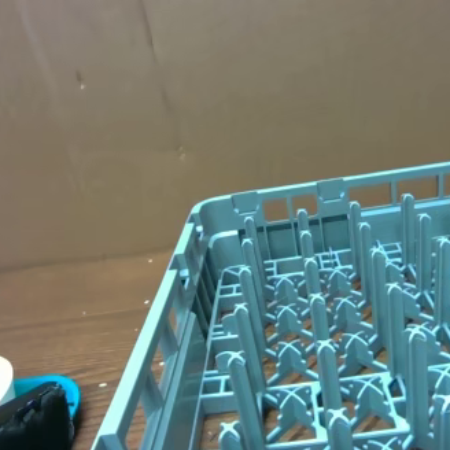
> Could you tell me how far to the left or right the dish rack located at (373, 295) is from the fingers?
Right: 7.7 cm
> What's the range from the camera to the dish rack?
37.3 cm
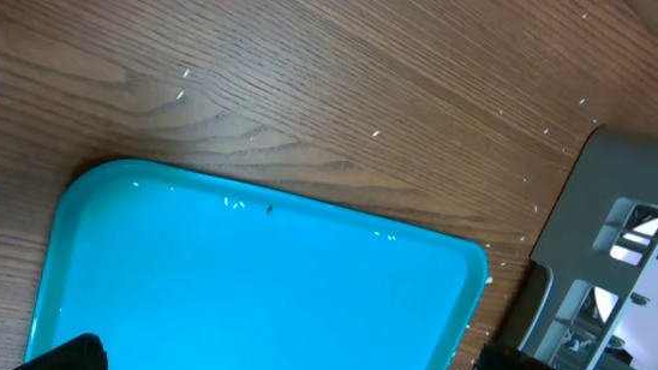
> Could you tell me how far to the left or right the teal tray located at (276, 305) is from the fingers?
Left: 1.5 cm
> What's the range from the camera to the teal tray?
34.2 cm
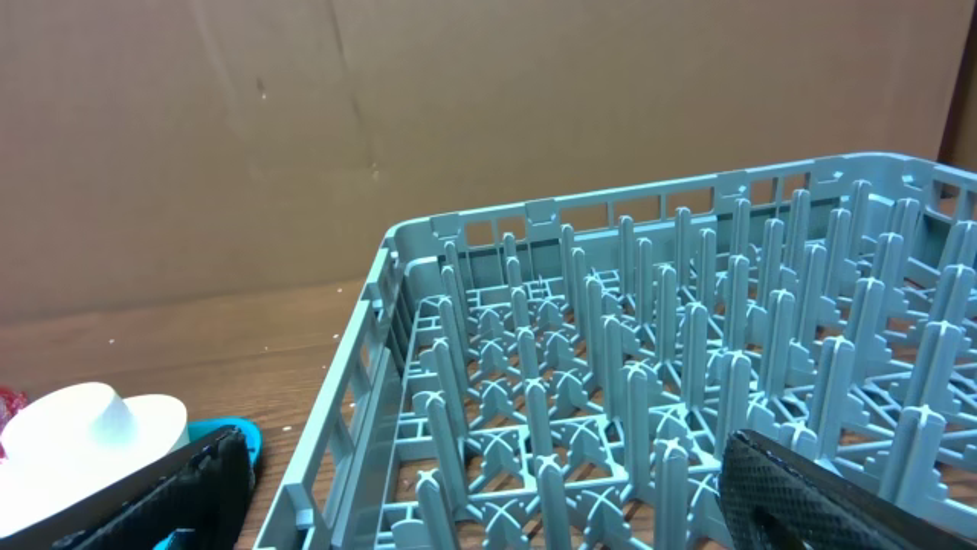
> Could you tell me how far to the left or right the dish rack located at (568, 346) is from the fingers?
Right: 6.7 cm
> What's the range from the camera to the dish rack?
40.4 cm
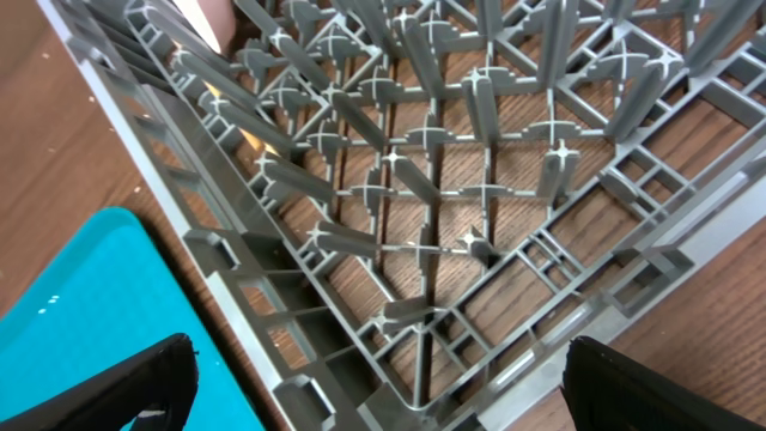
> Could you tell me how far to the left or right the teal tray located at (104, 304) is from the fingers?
Left: 25.8 cm
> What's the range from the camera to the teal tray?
35.9 cm
